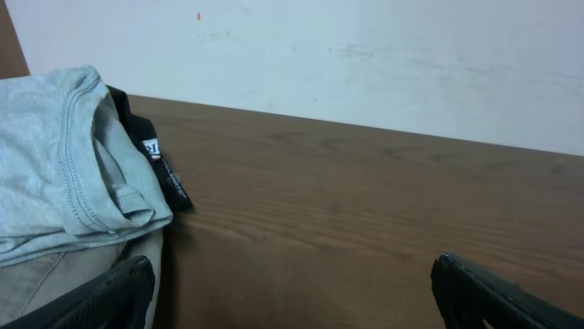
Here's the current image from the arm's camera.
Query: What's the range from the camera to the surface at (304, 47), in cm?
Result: 54.7 centimeters or so.
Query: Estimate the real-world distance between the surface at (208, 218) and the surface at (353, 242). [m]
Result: That's roughly 0.168 meters.
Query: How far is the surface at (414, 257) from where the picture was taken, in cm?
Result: The depth is 33.0 centimeters.
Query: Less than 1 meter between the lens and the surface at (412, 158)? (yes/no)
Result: yes
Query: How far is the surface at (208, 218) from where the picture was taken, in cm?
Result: It's roughly 34.0 centimeters from the lens.
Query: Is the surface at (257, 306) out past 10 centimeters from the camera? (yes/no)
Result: yes
